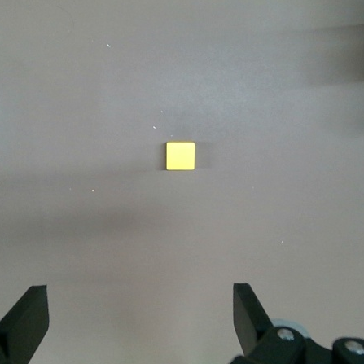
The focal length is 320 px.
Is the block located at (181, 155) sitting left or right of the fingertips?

right

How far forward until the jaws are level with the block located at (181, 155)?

40.4 centimeters

